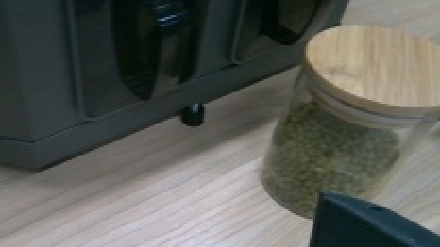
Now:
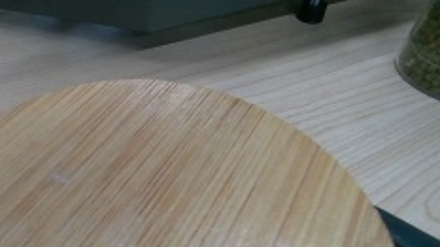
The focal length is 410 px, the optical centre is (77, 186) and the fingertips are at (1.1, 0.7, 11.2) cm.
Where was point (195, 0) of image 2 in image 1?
[73, 137]
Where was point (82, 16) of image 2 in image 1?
out of view
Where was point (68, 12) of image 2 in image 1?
out of view
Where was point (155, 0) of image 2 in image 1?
[35, 146]
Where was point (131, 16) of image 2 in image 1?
[15, 160]
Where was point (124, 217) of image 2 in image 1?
out of view
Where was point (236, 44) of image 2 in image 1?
[124, 157]
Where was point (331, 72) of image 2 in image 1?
[204, 186]
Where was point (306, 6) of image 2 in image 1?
[188, 112]
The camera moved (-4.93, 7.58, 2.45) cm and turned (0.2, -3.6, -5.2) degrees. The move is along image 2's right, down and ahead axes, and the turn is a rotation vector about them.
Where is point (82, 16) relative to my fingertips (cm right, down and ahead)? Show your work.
Same point in image 1: out of view, so can't triangulate
Depth by eye ≈ 23.2 cm
Right of the camera = (x - centre x) · depth / focal length = (82 - 77) · 23.2 / 410 = 0.3 cm
Down from the camera = (y - centre y) · depth / focal length = (16 - 186) · 23.2 / 410 = -9.6 cm
From the fingertips = (right, down, depth) - fingertips = (0.3, -9.6, 23.2) - (1.1, 0.7, 11.2) = (-0.8, -10.3, 12.0) cm
Would the fingertips close on that exact spot? no
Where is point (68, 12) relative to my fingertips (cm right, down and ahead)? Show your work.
Same point in image 1: out of view, so can't triangulate
Depth by eye ≈ 23.4 cm
Right of the camera = (x - centre x) · depth / focal length = (68 - 77) · 23.4 / 410 = -0.5 cm
Down from the camera = (y - centre y) · depth / focal length = (12 - 186) · 23.4 / 410 = -9.9 cm
From the fingertips = (right, down, depth) - fingertips = (-0.5, -9.9, 23.4) - (1.1, 0.7, 11.2) = (-1.6, -10.6, 12.2) cm
Would the fingertips close on that exact spot? no
